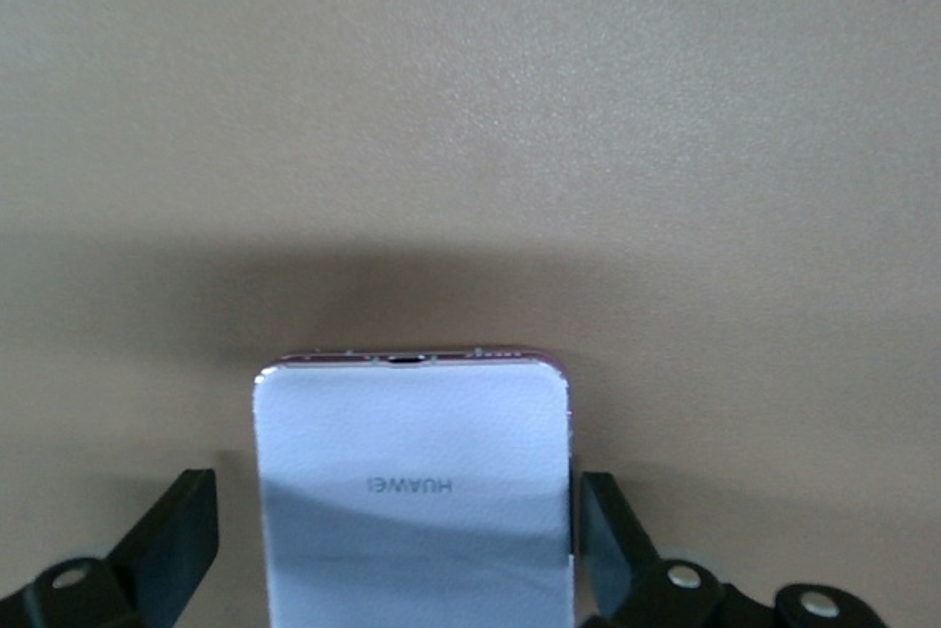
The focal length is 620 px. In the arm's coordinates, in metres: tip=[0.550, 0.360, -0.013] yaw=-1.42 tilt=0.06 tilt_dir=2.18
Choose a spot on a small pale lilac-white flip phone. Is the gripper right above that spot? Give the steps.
Small pale lilac-white flip phone: at (418, 493)
Spot straight below the gripper: (398, 486)
Error right in the image ~ 0.007 m
Error up in the image ~ 0.009 m
Image right, in the arm's axes = (cos(yaw), sin(yaw)) = (cos(-1.42), sin(-1.42)) = (0.150, -0.989)
Image up, in the arm's axes = (-sin(yaw), cos(yaw)) = (0.989, 0.150)
Move = error right * image right + error up * image up = 0.007 * (0.150, -0.989) + 0.009 * (0.989, 0.150) = (0.010, -0.006) m
Target = tip + move = (0.550, 0.360) + (0.010, -0.006) = (0.560, 0.354) m
Distance to move = sqrt(0.010**2 + (-0.006)**2) = 0.012 m
Lined up (within 0.02 m)? 0.012 < 0.02, so yes
